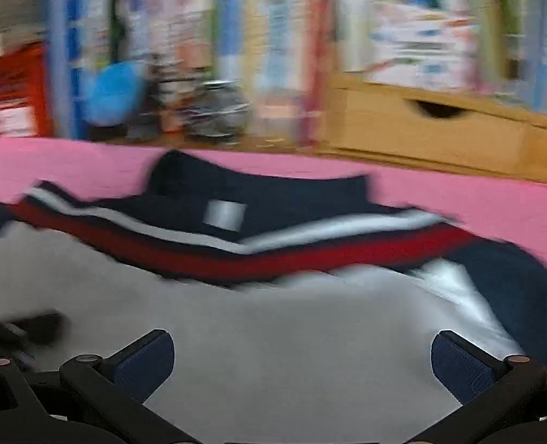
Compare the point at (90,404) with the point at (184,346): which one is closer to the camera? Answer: The point at (90,404).
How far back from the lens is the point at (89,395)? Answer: 7.0 cm.
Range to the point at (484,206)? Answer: 35.1 cm.
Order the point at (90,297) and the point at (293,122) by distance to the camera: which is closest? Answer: The point at (90,297).
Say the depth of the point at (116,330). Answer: 18.4 cm.
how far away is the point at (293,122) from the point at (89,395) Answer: 41.3 cm.
